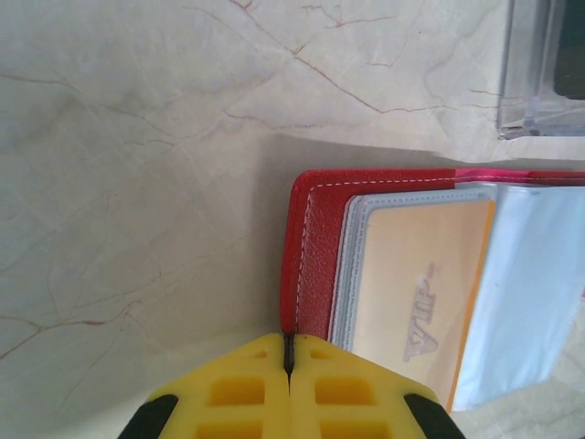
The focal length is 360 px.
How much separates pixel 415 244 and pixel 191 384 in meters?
0.065

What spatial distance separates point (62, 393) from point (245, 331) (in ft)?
0.146

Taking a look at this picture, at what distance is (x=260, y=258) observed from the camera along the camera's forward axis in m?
0.095

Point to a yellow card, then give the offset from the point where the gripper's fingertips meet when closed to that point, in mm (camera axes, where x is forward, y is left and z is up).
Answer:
(420, 293), offset (11, -38, 14)

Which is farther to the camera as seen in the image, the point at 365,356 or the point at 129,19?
the point at 365,356

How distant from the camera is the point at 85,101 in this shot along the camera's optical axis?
2.66 inches

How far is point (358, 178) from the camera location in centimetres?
8.6

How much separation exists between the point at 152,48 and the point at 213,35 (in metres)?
0.013

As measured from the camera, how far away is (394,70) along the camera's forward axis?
97mm

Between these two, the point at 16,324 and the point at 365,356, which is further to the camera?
the point at 365,356

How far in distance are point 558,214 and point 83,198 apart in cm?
15.6

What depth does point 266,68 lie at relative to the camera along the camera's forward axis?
8.1 centimetres

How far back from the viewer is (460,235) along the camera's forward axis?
10.5cm

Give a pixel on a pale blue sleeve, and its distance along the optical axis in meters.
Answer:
(535, 284), 0.142 meters

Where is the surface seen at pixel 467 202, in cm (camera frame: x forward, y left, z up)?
(10.3, -5.2, 0.5)

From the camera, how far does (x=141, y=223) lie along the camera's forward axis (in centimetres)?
7.8

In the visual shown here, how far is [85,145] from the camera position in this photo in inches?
2.74

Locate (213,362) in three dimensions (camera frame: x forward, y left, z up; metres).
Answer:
(0.073, 0.015, -0.029)

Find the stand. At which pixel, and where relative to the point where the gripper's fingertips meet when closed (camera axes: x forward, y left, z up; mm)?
(539, 82), offset (34, -89, 84)
